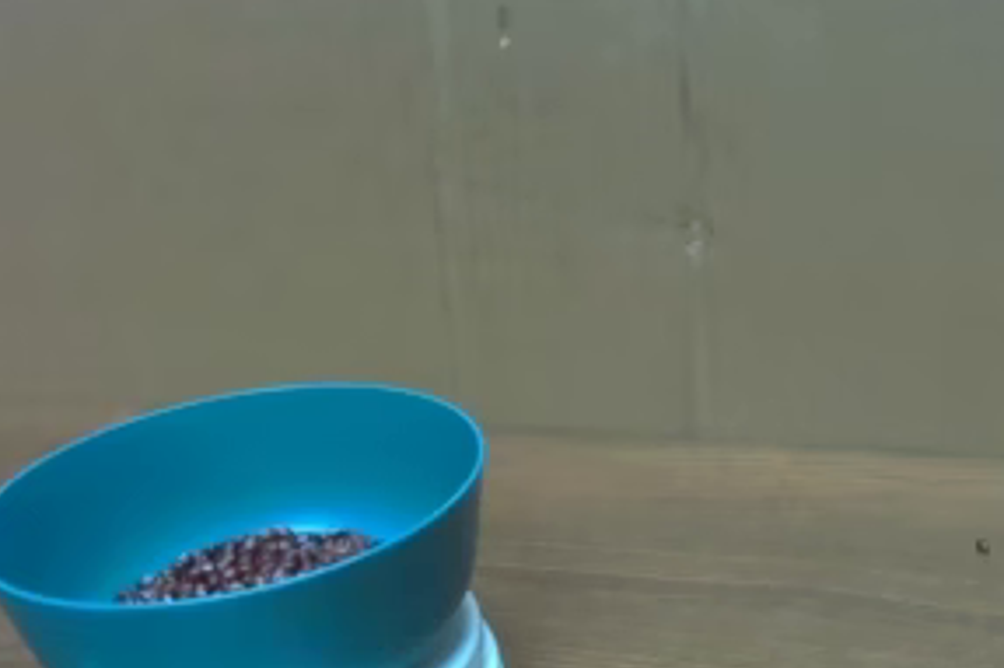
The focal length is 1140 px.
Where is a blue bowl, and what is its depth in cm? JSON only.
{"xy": [302, 456], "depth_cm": 45.9}
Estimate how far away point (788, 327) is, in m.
0.612
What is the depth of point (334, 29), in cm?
61.4
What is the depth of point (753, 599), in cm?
49.2
